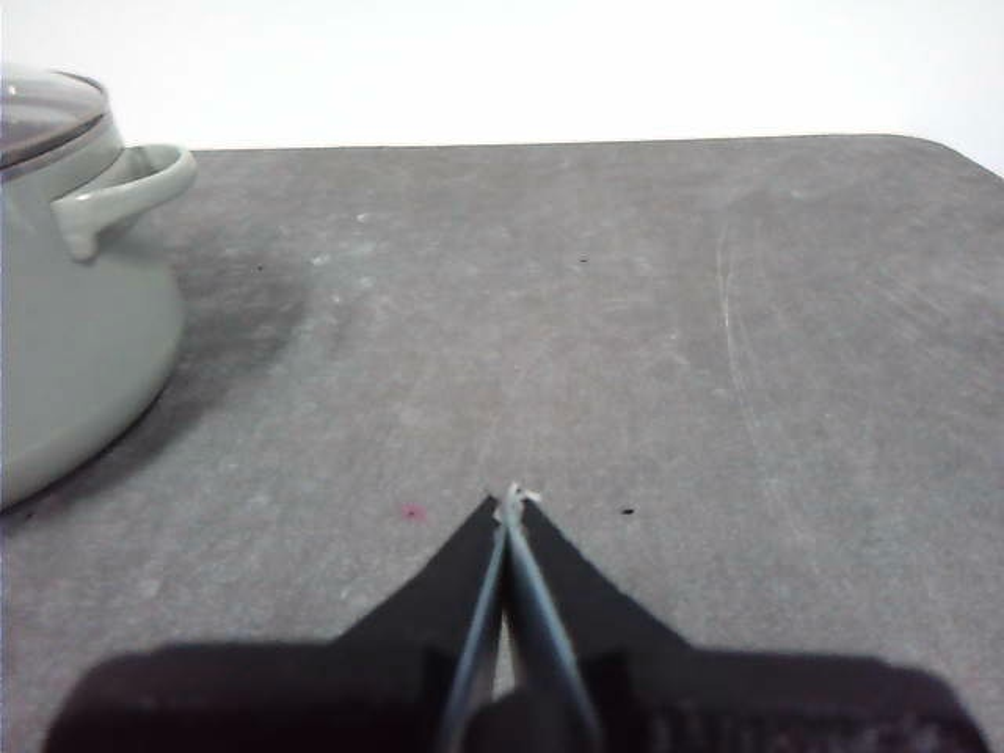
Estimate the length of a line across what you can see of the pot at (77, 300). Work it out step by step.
Real size ≈ 16.2 cm
Edge pixels: (98, 85), (98, 451)
Apparent size = 451 - 85 = 366 px
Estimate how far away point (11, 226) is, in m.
0.251
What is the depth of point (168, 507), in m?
0.297
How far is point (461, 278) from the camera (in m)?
0.469
